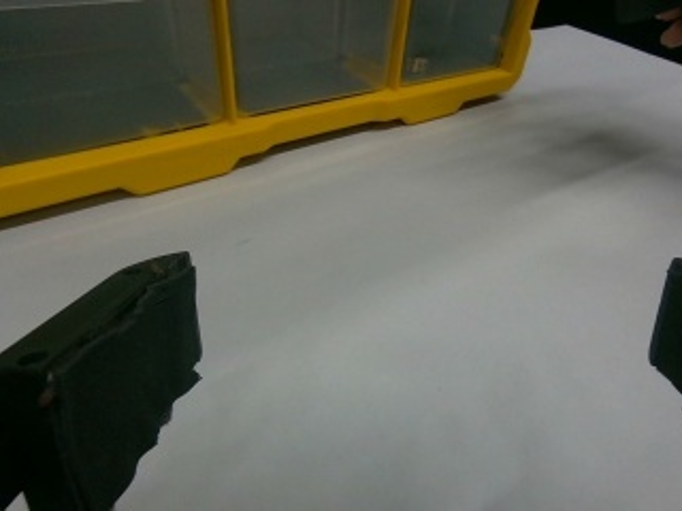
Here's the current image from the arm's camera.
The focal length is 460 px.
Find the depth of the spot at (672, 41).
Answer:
0.291 metres.
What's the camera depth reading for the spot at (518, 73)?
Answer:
0.381 metres.
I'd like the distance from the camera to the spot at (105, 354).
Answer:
0.065 metres.
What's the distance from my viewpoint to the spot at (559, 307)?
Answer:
0.208 metres.
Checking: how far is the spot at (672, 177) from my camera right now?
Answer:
0.308 metres.
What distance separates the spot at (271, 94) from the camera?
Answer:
0.278 metres.
